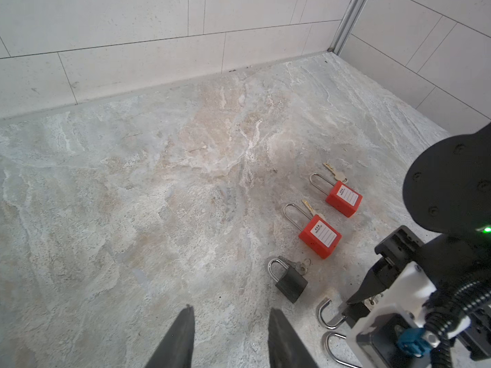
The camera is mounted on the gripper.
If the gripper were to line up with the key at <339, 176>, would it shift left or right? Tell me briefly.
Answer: The key at <339, 176>? right.
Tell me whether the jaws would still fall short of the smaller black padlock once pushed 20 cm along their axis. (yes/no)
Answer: no
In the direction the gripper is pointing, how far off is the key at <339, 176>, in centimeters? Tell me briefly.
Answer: Still 31.9 cm.
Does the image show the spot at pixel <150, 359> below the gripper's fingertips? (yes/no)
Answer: Yes.
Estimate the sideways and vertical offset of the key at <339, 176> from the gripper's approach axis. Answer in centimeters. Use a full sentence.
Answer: The gripper should go 20.3 cm to the right and 8.3 cm down.
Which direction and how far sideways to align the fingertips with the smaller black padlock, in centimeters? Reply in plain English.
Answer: Roughly 7.7 cm to the right for the smaller black padlock.
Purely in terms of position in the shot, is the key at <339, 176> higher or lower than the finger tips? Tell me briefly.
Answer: In the shot, the key at <339, 176> appears higher than the finger tips.
